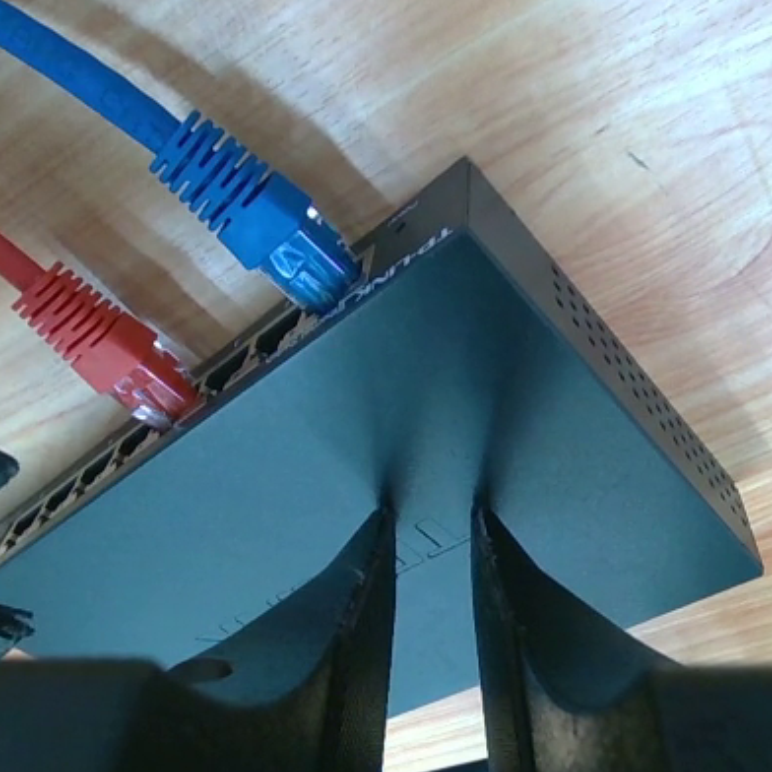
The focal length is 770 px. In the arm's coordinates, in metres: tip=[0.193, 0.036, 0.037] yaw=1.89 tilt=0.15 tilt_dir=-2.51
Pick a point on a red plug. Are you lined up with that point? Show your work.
Red plug: at (113, 349)
Where the gripper would land: (432, 528)
Error right in the image ≈ -0.056 m
Error up in the image ≈ 0.035 m
Image right, in the arm's axes = (cos(yaw), sin(yaw)) = (cos(1.89), sin(1.89)) = (-0.314, 0.949)
Image up, in the arm's axes = (-sin(yaw), cos(yaw)) = (-0.949, -0.314)
Move = error right × image right + error up × image up = -0.056 × (-0.314, 0.949) + 0.035 × (-0.949, -0.314) = (-0.016, -0.064) m
Goal = tip + move = (0.193, 0.036) + (-0.016, -0.064) = (0.177, -0.028) m
Distance to move = √((-0.016)² + (-0.064)²) = 0.066 m
Lined up (within 0.02 m)? 0.066 ≥ 0.02, so no
